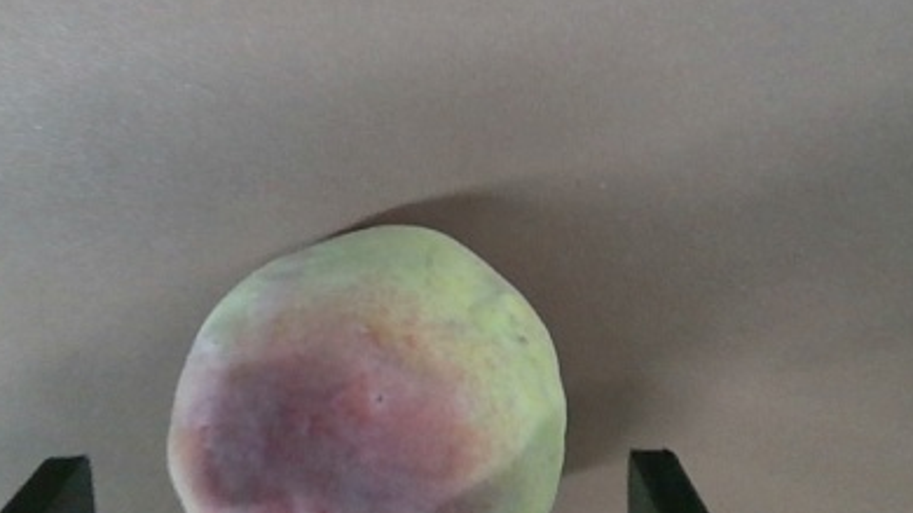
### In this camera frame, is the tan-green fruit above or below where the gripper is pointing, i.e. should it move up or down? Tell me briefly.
Going by the hand-eye camera, the hand must shift toward the tan-green fruit up.

